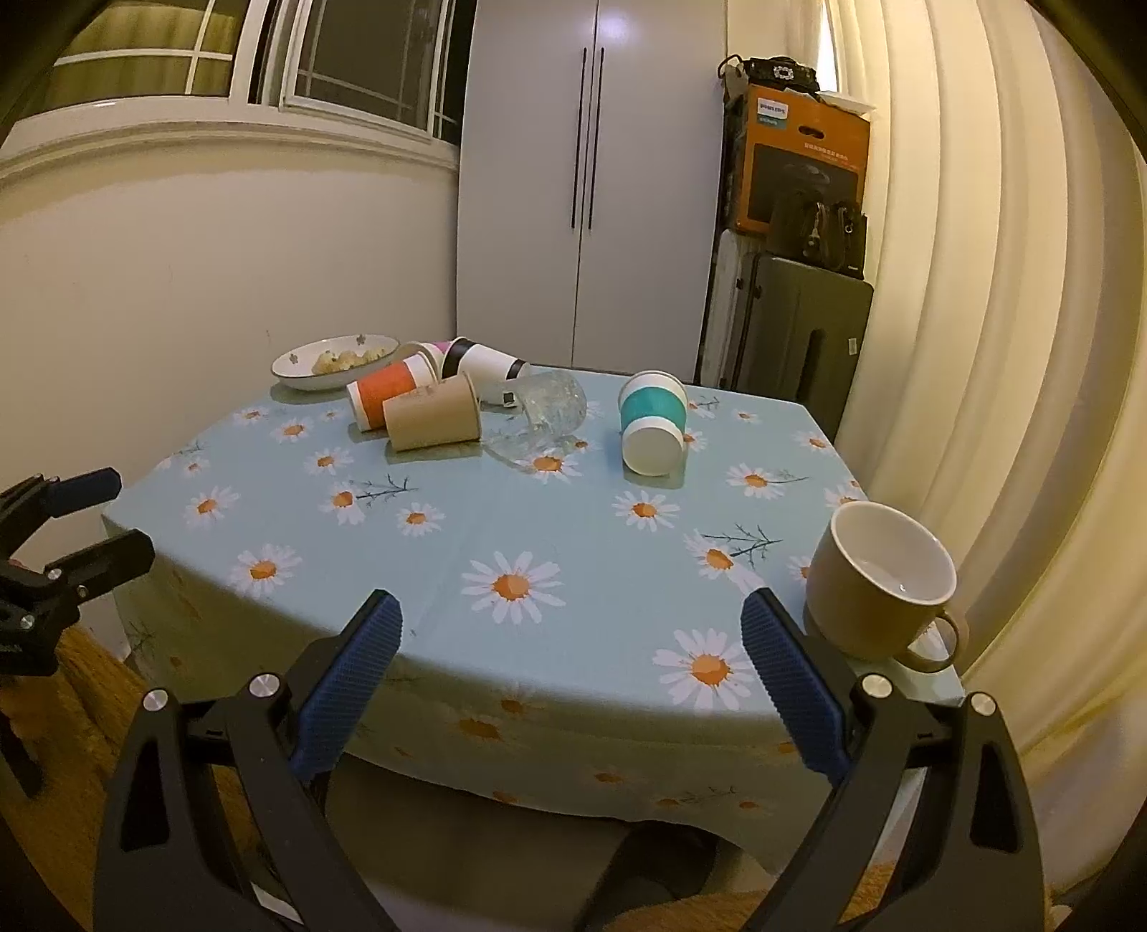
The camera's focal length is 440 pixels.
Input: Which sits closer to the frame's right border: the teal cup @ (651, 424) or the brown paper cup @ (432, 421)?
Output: the teal cup
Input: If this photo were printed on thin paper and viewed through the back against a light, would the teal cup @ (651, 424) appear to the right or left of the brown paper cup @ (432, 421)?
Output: left
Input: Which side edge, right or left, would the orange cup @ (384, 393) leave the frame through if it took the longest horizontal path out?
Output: right
